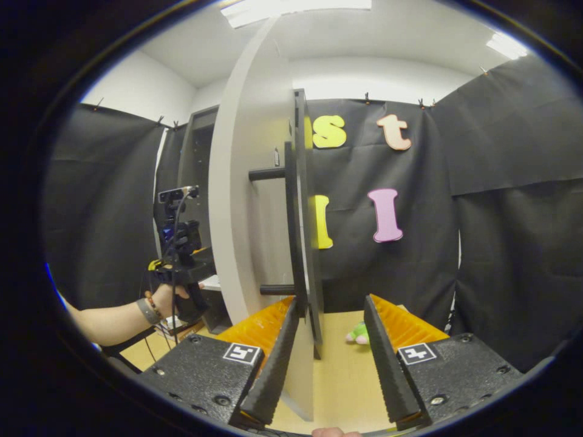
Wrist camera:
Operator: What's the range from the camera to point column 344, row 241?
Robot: 97.8 cm
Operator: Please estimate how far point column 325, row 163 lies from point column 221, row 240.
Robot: 99.4 cm
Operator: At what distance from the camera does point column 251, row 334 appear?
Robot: 8.9 cm
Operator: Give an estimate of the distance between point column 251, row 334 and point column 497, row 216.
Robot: 103.4 cm
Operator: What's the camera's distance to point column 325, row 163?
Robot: 101.2 cm
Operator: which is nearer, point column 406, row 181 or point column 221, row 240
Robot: point column 221, row 240
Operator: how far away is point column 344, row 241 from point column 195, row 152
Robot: 83.1 cm
